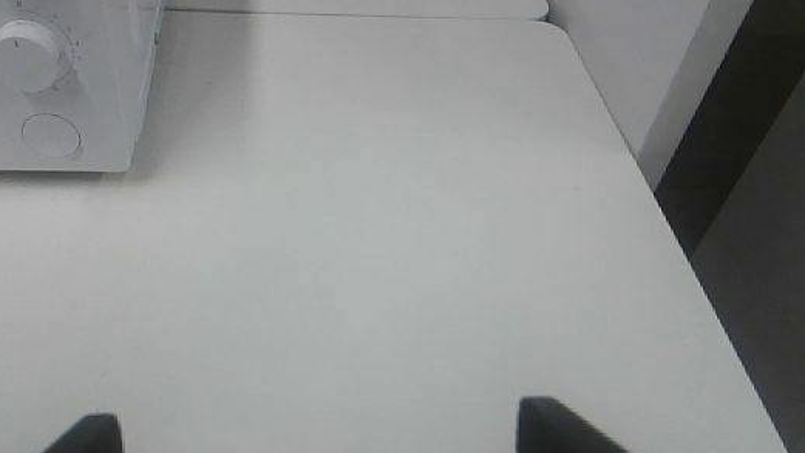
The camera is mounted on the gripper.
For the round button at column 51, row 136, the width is 34 millimeters.
